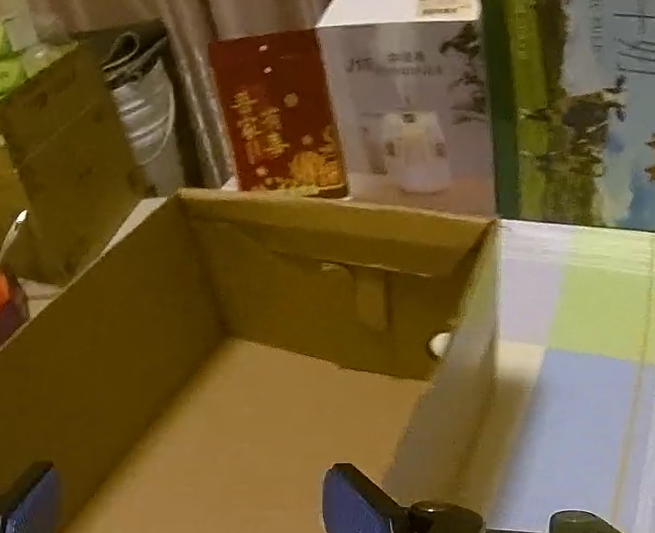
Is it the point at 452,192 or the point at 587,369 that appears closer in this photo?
the point at 587,369

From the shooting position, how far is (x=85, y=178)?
1256 millimetres

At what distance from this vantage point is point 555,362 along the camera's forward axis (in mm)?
421

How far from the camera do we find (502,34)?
1.519 feet

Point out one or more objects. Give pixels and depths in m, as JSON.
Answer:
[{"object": "open cardboard box", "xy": [158, 308], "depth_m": 0.417}]

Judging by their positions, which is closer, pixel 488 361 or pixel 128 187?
pixel 488 361

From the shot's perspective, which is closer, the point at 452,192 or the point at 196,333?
the point at 196,333

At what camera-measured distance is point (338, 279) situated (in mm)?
400

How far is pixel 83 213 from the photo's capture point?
1241 mm

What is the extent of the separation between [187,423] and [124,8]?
1536 millimetres

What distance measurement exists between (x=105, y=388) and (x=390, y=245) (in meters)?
0.19

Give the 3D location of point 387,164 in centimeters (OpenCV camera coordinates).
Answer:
(5.4, -8.9, 56.9)

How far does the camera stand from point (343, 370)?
442 mm

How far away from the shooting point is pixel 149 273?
404mm

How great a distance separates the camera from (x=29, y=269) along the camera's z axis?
113.7 centimetres

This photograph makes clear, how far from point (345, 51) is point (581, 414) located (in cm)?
32.8

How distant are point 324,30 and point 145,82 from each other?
1.04m

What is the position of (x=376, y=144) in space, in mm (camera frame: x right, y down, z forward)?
(44, -106, 560)
